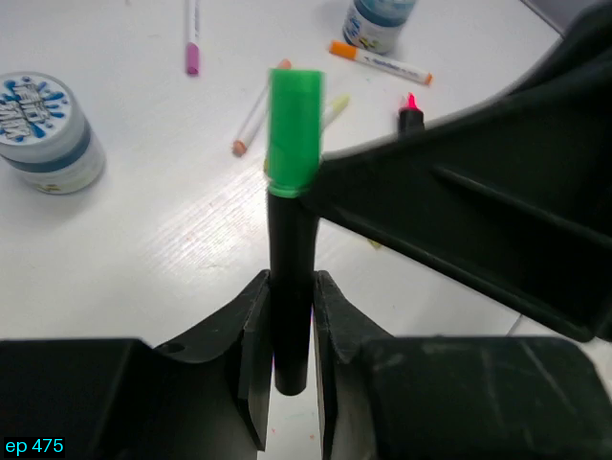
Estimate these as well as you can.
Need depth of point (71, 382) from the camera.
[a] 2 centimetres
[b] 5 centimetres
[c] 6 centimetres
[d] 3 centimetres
d
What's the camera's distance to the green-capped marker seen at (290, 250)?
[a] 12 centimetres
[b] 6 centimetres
a
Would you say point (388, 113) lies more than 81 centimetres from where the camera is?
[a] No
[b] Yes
a
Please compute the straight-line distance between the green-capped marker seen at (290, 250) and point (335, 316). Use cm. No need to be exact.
3 centimetres
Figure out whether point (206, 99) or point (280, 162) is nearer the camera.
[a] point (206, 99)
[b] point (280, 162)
b
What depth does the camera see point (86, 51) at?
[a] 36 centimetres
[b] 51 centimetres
a
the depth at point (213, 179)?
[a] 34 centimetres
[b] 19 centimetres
a
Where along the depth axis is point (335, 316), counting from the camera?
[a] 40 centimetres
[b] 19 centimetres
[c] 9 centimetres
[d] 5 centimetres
c
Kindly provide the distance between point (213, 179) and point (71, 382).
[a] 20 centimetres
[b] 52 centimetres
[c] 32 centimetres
c
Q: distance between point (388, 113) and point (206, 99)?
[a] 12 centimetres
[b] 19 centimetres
b
